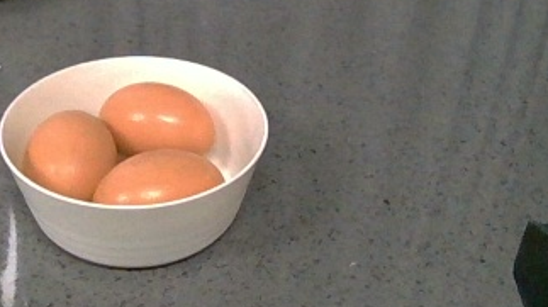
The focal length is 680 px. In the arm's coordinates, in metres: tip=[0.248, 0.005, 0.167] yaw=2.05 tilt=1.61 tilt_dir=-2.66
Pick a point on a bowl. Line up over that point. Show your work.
Bowl: pixel (138, 223)
Spot straight below the gripper: below the picture
Gap right in the picture ≈ -0.024 m
Gap up in the picture ≈ 0.129 m
Picture right, in the arm's axes = (cos(yaw), sin(yaw)) = (cos(2.05), sin(2.05)) = (-0.461, 0.887)
Picture up, in the arm's axes = (-sin(yaw), cos(yaw)) = (-0.887, -0.461)
Move = gap right × picture right + gap up × picture up = -0.024 × (-0.461, 0.887) + 0.129 × (-0.887, -0.461) = (-0.103, -0.081) m
New position = tip + move = (0.248, 0.005) + (-0.103, -0.081) = (0.145, -0.076) m
Length of the move = √((-0.103)² + (-0.081)²) = 0.131 m
Lined up to begin with (within 0.02 m)? 0.131 ≥ 0.02, so no
